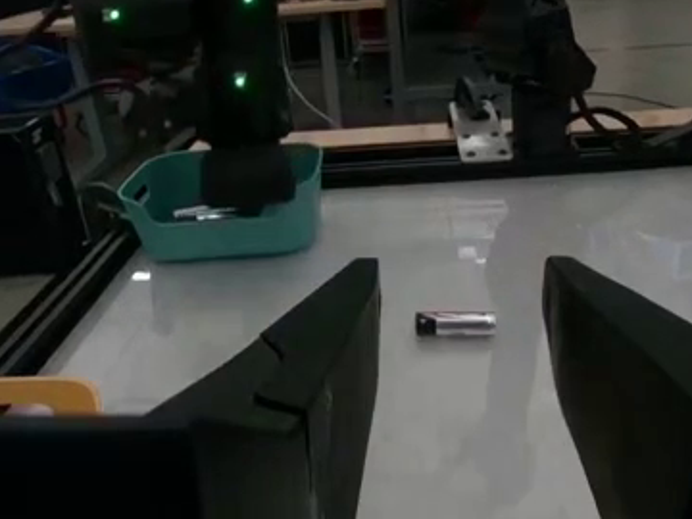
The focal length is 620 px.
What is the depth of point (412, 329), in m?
0.388
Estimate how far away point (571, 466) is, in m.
0.285
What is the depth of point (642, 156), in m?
0.588
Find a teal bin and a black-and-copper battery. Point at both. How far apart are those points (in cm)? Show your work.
Teal bin: pixel (158, 191), depth ≈ 53.6 cm
Black-and-copper battery: pixel (437, 323), depth ≈ 38.0 cm
Difference across the image ≈ 24.4 cm
Depth difference = 53.6 − 38.0 = 15.6 cm
Total distance = √(difference across the image² + depth difference²) = √(24.4² + 15.6²) = 29.0 cm
